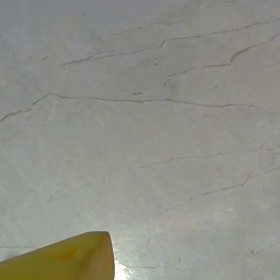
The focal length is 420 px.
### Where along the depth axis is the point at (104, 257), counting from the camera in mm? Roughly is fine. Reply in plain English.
The point at (104, 257) sits 89 millimetres from the camera.

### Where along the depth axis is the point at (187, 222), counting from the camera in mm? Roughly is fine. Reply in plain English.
The point at (187, 222) sits 225 millimetres from the camera.

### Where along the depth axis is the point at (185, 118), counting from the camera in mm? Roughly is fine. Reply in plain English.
The point at (185, 118) sits 211 millimetres from the camera.

